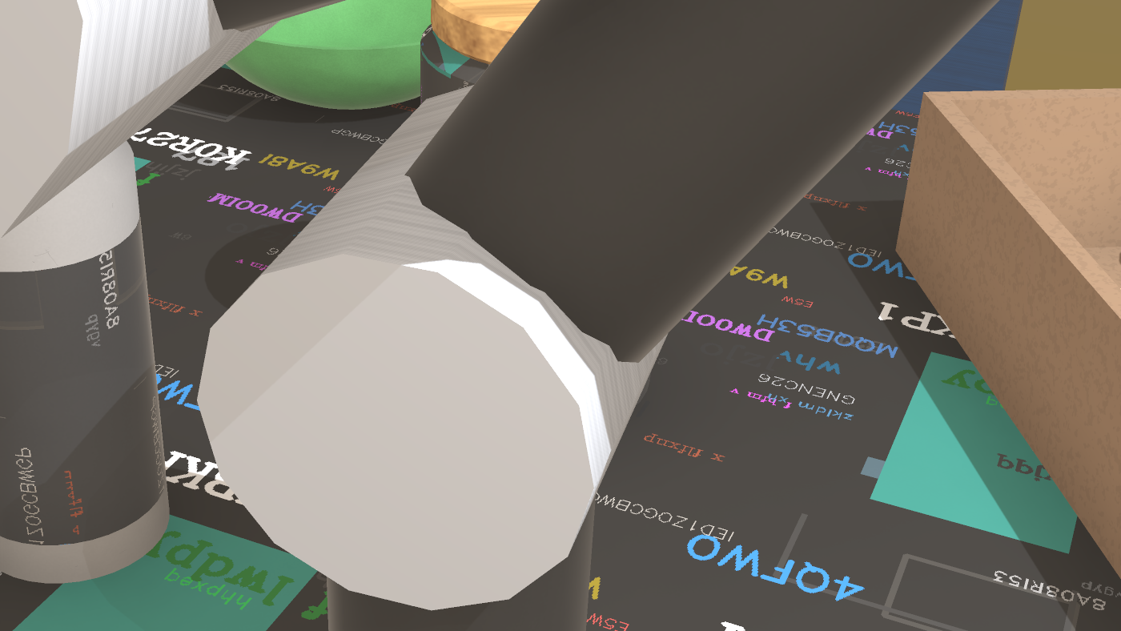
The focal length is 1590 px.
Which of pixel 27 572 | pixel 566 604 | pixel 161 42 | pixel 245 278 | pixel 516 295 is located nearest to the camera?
pixel 161 42

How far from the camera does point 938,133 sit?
64.8 cm

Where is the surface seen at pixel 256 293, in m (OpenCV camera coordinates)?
(-0.056, -0.004, 0.292)

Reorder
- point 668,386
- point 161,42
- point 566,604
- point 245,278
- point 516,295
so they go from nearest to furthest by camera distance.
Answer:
1. point 161,42
2. point 516,295
3. point 566,604
4. point 668,386
5. point 245,278

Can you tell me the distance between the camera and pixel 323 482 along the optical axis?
0.31 metres

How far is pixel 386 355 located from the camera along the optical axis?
0.29 m

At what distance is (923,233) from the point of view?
2.188 ft

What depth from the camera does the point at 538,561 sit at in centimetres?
30.5

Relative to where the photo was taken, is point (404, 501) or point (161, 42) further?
point (404, 501)

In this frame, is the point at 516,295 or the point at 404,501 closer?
the point at 516,295

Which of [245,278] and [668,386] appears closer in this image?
[668,386]

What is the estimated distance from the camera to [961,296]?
63.1 cm

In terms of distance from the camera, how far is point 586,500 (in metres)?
0.29

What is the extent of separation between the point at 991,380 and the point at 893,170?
0.19 meters

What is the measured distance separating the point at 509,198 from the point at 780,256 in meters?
0.42

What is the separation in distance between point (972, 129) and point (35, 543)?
15.05 inches

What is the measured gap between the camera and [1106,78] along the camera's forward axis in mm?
3112

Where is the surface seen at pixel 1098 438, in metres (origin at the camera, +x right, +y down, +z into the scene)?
(0.177, 0.040, 0.525)

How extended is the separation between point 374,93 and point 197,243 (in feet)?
0.44

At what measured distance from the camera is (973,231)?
61.7 centimetres

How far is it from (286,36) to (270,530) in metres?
0.58

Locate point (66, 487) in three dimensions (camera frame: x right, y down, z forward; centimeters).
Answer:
(-14.6, 5.1, 47.1)

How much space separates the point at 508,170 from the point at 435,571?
0.272ft
